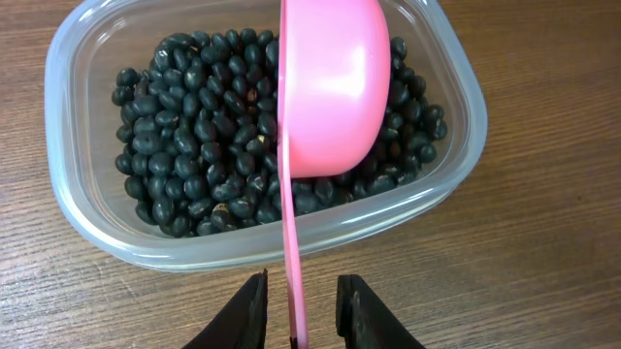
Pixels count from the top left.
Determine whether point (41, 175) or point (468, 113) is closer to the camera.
Point (468, 113) is the nearer one.
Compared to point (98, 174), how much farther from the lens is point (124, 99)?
It's 0.9 inches farther away.
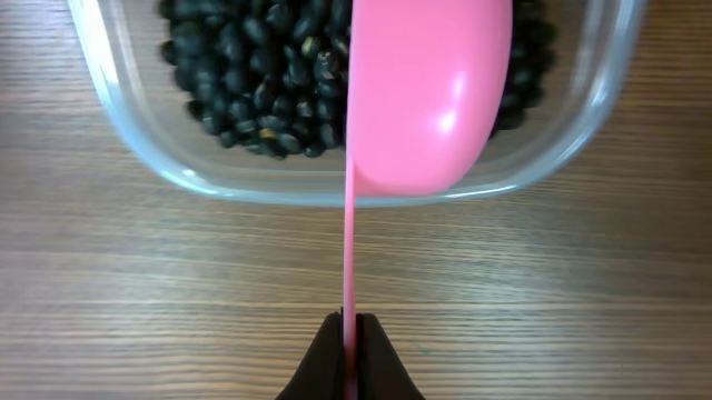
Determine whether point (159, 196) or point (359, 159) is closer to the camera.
Point (359, 159) is the nearer one.
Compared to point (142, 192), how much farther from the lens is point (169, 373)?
It's 2.0 inches farther away.
